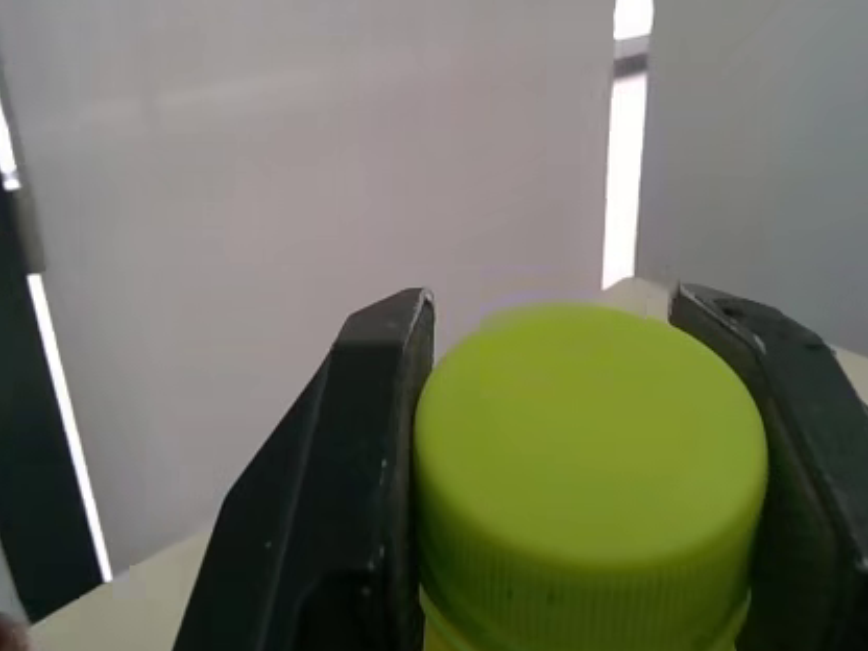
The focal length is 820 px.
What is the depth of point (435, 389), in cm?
7.4
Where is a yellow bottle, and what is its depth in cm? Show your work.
Pixel: (593, 449)
Edges: (418, 518), (756, 518)
Apparent size = 756 - 418 = 338 px
True size ≈ 2.7 cm
Depth = focal length · true size / apparent size = 820 · 2.7 / 338 = 6.6 cm
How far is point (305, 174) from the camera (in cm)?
74.9
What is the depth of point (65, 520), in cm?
67.8
